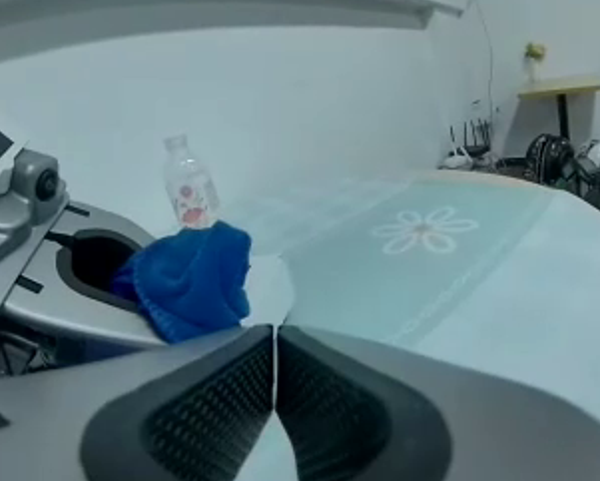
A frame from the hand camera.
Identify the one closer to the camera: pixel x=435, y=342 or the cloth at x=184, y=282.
the cloth at x=184, y=282
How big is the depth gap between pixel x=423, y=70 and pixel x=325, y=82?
around 57 centimetres
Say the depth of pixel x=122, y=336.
around 12 centimetres
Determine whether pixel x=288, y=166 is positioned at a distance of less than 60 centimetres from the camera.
no
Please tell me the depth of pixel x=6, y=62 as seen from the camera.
around 45 centimetres
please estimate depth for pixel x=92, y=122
around 64 centimetres
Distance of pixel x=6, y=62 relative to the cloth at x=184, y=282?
around 84 centimetres
